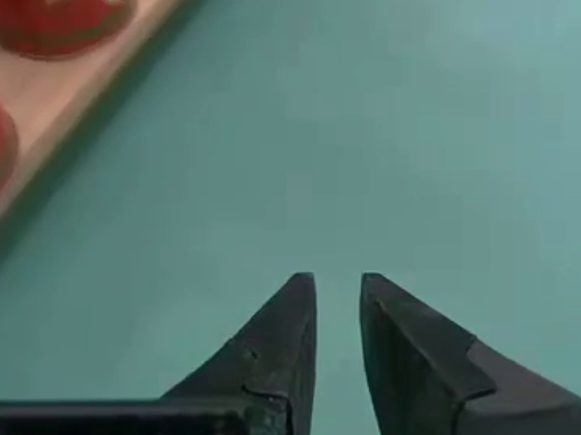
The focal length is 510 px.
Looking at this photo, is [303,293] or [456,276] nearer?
[303,293]

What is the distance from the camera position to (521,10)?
1.103 ft

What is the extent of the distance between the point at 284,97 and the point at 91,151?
0.331 feet

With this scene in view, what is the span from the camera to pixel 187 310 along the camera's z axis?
0.213 metres

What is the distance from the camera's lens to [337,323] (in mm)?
220

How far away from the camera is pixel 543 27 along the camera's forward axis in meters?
0.332

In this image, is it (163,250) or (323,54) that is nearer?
(163,250)

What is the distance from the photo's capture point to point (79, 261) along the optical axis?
0.215 m

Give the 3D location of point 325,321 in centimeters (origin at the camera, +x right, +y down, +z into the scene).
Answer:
(1.5, 4.4, 21.9)

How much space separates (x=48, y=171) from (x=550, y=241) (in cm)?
24.3

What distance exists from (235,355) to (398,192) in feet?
0.648

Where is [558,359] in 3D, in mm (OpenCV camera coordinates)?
(119, 63, 227)

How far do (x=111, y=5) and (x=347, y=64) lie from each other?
13.6 centimetres

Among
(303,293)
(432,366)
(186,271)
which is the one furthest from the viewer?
(186,271)

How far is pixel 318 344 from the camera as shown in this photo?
0.214 m

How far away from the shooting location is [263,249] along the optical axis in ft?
0.755

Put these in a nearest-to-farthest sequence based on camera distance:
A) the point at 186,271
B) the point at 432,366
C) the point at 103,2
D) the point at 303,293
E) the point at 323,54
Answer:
the point at 432,366, the point at 303,293, the point at 103,2, the point at 186,271, the point at 323,54

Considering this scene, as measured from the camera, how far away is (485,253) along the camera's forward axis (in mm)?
246

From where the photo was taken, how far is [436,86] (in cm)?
29.2

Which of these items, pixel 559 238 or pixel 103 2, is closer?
pixel 103 2

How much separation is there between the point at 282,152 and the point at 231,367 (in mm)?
196

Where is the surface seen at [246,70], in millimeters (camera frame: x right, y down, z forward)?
(-24, -80, 275)

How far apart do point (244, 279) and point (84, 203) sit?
0.259ft
